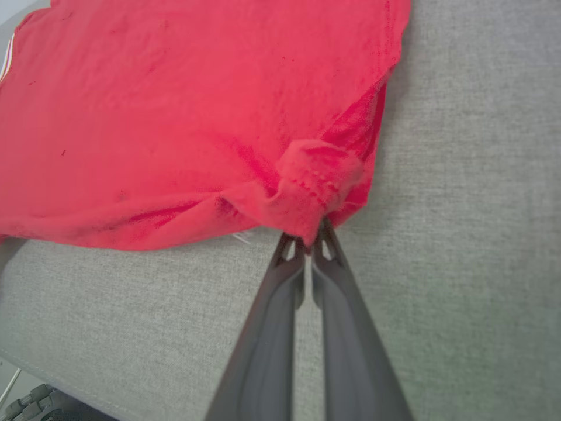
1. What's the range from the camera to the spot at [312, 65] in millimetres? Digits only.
148
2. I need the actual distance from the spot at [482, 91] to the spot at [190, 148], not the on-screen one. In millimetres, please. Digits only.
149
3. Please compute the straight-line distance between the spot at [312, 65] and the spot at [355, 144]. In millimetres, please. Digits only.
56
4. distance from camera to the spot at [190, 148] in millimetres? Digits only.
165
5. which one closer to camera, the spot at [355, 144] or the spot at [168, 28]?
spot at [355, 144]
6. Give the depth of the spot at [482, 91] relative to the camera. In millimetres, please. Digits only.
116
